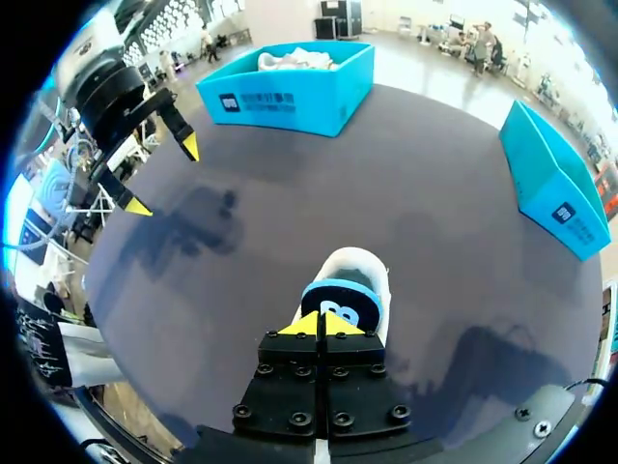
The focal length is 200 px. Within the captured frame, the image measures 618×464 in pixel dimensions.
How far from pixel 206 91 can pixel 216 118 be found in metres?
0.092

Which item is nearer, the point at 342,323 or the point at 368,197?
the point at 342,323

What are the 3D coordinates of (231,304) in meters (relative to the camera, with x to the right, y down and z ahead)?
(-0.123, 0.089, 0.245)

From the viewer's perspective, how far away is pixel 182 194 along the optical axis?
341mm

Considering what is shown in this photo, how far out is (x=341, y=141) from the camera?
35.4cm

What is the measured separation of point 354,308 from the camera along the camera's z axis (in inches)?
4.79

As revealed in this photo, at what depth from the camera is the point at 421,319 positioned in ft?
0.713

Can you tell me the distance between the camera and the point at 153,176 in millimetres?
394

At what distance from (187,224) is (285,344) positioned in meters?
0.330

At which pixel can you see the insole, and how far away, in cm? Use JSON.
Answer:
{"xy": [340, 303], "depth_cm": 12.0}

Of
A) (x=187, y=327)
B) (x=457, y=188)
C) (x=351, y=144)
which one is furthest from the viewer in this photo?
(x=351, y=144)

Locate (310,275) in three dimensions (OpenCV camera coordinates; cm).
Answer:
(-1.5, 4.7, 25.4)

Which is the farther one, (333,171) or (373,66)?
(373,66)

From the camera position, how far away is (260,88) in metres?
0.300

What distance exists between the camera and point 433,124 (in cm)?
37.3

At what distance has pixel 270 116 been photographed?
0.363 metres

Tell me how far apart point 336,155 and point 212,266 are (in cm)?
27.5

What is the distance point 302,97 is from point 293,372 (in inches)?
14.94
